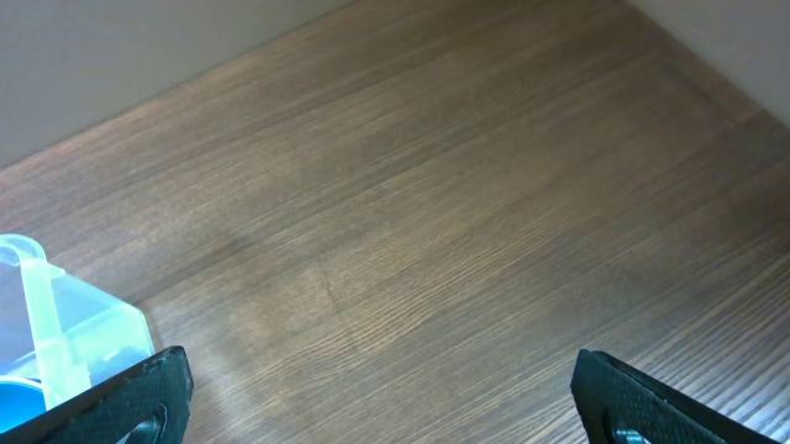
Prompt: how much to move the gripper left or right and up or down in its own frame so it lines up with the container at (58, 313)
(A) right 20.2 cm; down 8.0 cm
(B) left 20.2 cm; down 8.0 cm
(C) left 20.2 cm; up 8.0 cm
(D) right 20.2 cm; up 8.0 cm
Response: B

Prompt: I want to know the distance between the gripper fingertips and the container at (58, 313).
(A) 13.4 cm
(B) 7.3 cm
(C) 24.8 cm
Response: C

